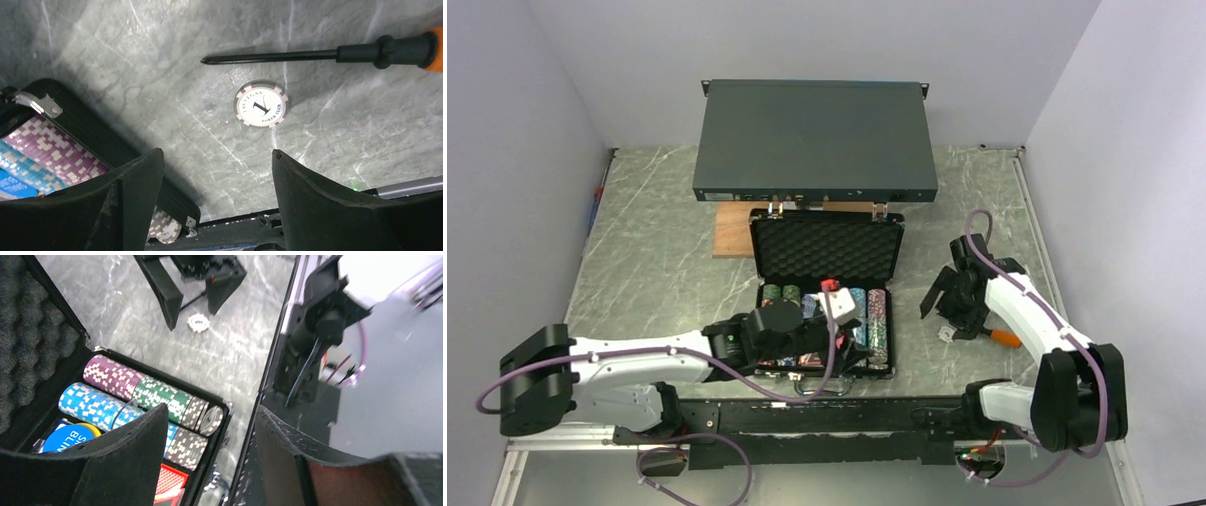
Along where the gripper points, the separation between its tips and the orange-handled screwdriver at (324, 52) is 3.1 centimeters.
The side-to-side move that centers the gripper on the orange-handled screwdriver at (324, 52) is 6.1 centimeters right.
